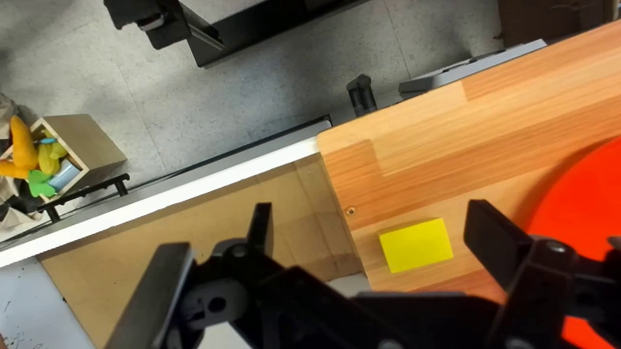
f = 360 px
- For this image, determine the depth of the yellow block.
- 0.269 meters.
